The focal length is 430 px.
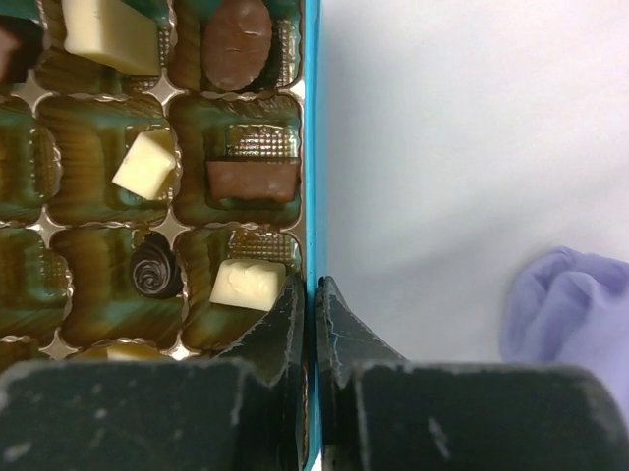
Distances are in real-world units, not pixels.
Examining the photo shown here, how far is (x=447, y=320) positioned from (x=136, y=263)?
0.484 ft

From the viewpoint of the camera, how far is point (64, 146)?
16.1cm

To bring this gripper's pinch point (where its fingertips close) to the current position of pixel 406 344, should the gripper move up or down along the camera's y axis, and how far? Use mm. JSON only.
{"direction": "down", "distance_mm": 38}

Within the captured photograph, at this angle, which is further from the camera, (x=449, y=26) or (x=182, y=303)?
(x=449, y=26)

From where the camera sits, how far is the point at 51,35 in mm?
152

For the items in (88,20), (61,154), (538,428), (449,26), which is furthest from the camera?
(449,26)

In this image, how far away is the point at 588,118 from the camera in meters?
0.201

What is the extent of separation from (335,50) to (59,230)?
0.138 metres

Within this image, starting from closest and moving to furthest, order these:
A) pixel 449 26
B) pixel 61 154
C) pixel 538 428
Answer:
pixel 538 428, pixel 61 154, pixel 449 26

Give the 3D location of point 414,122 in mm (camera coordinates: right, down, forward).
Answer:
(47, -53, 198)

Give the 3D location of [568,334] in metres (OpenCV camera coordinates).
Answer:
(0.102, 0.040, 0.169)

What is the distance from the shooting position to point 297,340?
88mm

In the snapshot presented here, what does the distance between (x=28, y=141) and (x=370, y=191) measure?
141 mm

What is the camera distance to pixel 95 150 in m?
0.164

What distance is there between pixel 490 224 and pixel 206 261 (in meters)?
0.135

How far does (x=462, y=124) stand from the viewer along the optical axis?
199 mm

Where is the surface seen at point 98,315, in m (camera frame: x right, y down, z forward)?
(-0.085, 0.031, 0.166)

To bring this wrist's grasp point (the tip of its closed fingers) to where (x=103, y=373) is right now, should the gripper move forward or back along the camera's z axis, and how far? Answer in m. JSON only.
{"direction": "back", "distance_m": 0.115}

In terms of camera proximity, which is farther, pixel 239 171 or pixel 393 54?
pixel 393 54

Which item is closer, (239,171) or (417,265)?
(239,171)

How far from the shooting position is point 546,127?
0.201 meters

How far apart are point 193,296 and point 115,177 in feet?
0.172

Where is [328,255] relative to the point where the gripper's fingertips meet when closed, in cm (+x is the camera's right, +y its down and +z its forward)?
(0.8, -0.8, 5.6)

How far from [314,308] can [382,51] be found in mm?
136

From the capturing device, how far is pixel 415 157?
0.200 m

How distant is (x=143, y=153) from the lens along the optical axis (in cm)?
15.2

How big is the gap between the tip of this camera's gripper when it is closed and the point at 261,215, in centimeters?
3.5
